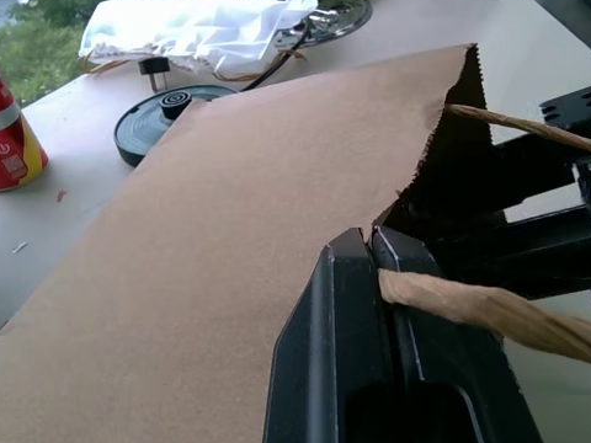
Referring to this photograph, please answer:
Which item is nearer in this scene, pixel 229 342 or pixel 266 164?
pixel 229 342

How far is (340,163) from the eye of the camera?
0.147 metres

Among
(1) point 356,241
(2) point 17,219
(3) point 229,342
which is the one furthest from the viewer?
(2) point 17,219

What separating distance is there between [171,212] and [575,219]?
0.431 feet

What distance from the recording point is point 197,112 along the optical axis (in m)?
0.244

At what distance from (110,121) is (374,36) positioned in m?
0.295

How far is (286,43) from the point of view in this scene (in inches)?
20.38

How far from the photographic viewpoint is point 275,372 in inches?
2.47

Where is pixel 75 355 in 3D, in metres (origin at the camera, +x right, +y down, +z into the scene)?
(-0.061, 0.037, 0.139)

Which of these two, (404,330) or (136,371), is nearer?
(404,330)

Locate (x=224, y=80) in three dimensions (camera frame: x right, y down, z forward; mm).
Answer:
(-71, -141, 490)

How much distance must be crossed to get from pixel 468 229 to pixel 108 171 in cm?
33.8

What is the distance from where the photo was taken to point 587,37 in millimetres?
128

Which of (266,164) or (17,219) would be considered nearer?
(266,164)

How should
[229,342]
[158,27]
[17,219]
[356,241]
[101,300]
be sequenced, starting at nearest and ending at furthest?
[356,241] → [229,342] → [101,300] → [17,219] → [158,27]

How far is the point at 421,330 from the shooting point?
0.197ft

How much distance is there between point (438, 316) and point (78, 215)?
36.4cm

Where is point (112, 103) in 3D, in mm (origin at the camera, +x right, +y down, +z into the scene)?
(-180, -116, 490)

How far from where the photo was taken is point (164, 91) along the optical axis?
18.17 inches

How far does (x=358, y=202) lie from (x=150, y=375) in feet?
0.225

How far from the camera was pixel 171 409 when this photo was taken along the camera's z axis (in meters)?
0.112

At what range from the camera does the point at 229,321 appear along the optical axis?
12.2 centimetres
